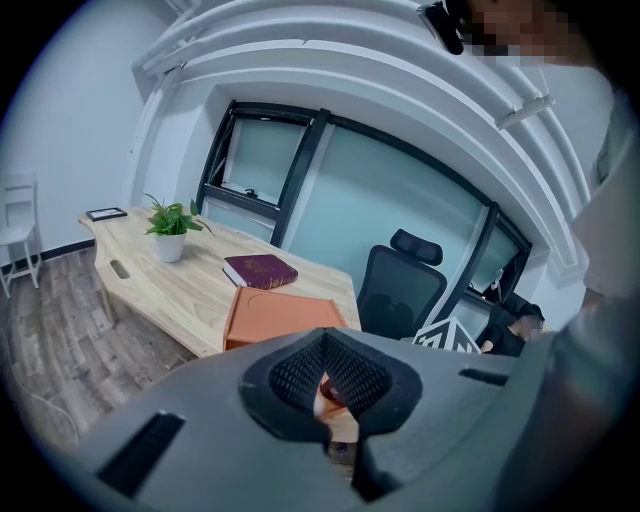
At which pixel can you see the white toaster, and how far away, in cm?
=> There isn't a white toaster in this view.
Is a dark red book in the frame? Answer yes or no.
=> yes
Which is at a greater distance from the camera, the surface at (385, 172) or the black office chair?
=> The farther one is the surface at (385, 172).
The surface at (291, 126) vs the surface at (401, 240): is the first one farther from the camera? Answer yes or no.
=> yes
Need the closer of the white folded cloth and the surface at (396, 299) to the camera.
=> I can't answer that: there isn't a white folded cloth in the photo.
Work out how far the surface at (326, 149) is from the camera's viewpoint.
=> Looks like 105.1 centimeters.
